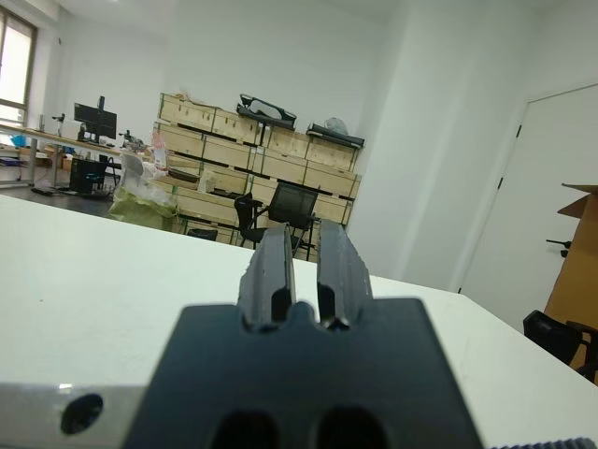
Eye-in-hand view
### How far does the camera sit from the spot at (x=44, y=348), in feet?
About 0.7 ft

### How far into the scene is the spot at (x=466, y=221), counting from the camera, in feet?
About 8.8 ft

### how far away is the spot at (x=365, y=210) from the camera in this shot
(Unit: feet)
About 8.7 ft

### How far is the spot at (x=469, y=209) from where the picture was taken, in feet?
About 8.7 ft

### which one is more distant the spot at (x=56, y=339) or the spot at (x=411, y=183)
The spot at (x=411, y=183)

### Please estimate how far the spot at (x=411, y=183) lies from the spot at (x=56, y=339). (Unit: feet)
About 8.9 ft

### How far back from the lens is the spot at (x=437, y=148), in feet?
About 8.4 ft

